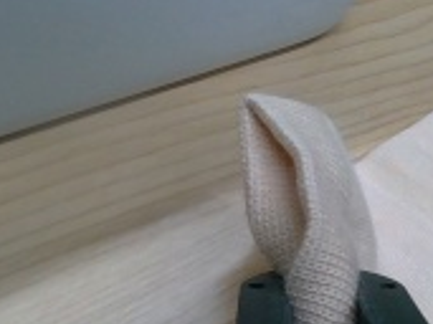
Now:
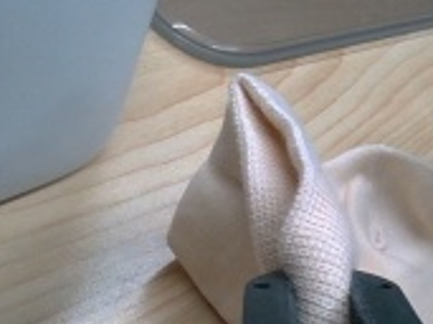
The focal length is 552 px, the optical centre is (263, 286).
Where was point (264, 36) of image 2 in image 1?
out of view
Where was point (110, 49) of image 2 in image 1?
out of view
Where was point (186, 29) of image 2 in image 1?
out of view
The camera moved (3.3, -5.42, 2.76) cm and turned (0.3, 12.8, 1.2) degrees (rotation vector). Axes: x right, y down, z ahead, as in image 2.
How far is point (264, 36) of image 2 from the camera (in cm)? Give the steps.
In image 1: out of view, so can't triangulate
Depth by eye ≈ 25.9 cm
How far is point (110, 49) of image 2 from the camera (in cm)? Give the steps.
In image 1: out of view, so can't triangulate
Depth by eye ≈ 13.6 cm
